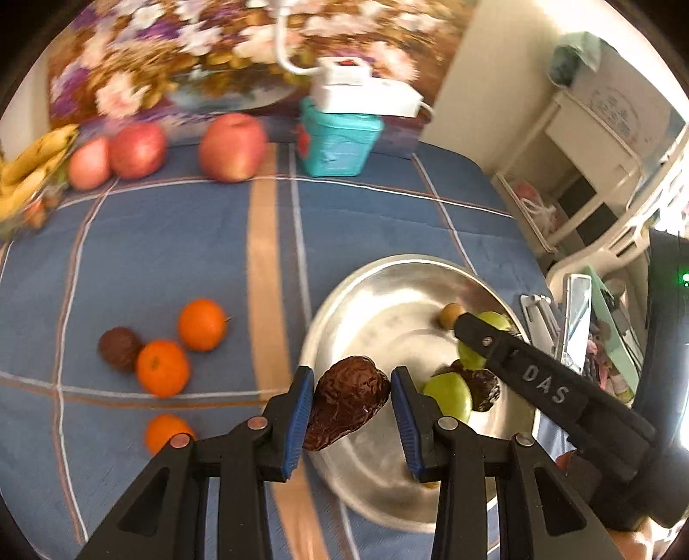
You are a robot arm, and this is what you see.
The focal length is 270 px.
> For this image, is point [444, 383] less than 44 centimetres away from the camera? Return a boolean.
True
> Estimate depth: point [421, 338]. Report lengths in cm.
22.7 centimetres
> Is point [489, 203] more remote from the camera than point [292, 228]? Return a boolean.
True
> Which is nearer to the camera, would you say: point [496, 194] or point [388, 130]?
Point [388, 130]
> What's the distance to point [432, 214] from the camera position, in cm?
30.9 centimetres
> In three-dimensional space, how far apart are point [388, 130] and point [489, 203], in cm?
20.9 centimetres
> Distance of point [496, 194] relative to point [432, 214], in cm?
22.3 centimetres
